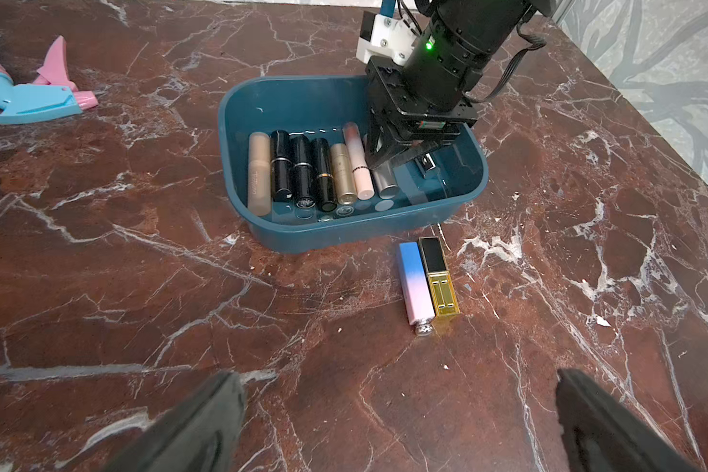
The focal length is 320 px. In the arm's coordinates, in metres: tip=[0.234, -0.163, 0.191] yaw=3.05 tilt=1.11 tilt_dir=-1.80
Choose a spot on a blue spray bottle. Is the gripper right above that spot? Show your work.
Blue spray bottle: at (27, 100)
Where the gripper would land: (329, 428)
Error right in the image: about -0.301 m
Error up in the image: about 0.226 m
Image right, in the arm's axes = (cos(yaw), sin(yaw)) = (cos(3.05), sin(3.05)) = (-0.996, 0.091)
Image up, in the arm's axes = (-sin(yaw), cos(yaw)) = (-0.091, -0.996)
Move = error right * image right + error up * image up = -0.301 * (-0.996, 0.091) + 0.226 * (-0.091, -0.996) = (0.279, -0.252) m
New position = tip + move = (0.234, -0.163) + (0.279, -0.252) = (0.513, -0.415) m
Distance to move = sqrt(0.279^2 + (-0.252)^2) = 0.376 m
Lined up (within 0.02 m)? 0.376 >= 0.02, so no
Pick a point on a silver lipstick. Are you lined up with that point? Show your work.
Silver lipstick: at (387, 182)
Where the gripper would land: (329, 428)
Error right in the image: about 0.034 m
Error up in the image: about 0.209 m
Image right, in the arm's axes = (cos(yaw), sin(yaw)) = (cos(3.05), sin(3.05)) = (-0.996, 0.091)
Image up, in the arm's axes = (-sin(yaw), cos(yaw)) = (-0.091, -0.996)
Move = error right * image right + error up * image up = 0.034 * (-0.996, 0.091) + 0.209 * (-0.091, -0.996) = (-0.053, -0.205) m
New position = tip + move = (0.234, -0.163) + (-0.053, -0.205) = (0.181, -0.368) m
Distance to move = sqrt((-0.053)^2 + (-0.205)^2) = 0.212 m
Lined up (within 0.02 m)? 0.212 >= 0.02, so no
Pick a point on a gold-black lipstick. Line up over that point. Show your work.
Gold-black lipstick: at (438, 278)
Where the gripper would land: (329, 428)
Error right in the image: about 0.085 m
Error up in the image: about 0.111 m
Image right, in the arm's axes = (cos(yaw), sin(yaw)) = (cos(3.05), sin(3.05)) = (-0.996, 0.091)
Image up, in the arm's axes = (-sin(yaw), cos(yaw)) = (-0.091, -0.996)
Move = error right * image right + error up * image up = 0.085 * (-0.996, 0.091) + 0.111 * (-0.091, -0.996) = (-0.095, -0.103) m
New position = tip + move = (0.234, -0.163) + (-0.095, -0.103) = (0.139, -0.266) m
Distance to move = sqrt((-0.095)^2 + (-0.103)^2) = 0.140 m
Lined up before moving (within 0.02 m)? 0.140 >= 0.02, so no
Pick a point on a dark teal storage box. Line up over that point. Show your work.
Dark teal storage box: at (237, 118)
Where the gripper would land: (329, 428)
Error right in the image: about -0.121 m
Error up in the image: about 0.231 m
Image right, in the arm's axes = (cos(yaw), sin(yaw)) = (cos(3.05), sin(3.05)) = (-0.996, 0.091)
Image up, in the arm's axes = (-sin(yaw), cos(yaw)) = (-0.091, -0.996)
Move = error right * image right + error up * image up = -0.121 * (-0.996, 0.091) + 0.231 * (-0.091, -0.996) = (0.099, -0.241) m
New position = tip + move = (0.234, -0.163) + (0.099, -0.241) = (0.333, -0.404) m
Distance to move = sqrt(0.099^2 + (-0.241)^2) = 0.261 m
Lined up before moving (within 0.02 m)? 0.261 >= 0.02, so no
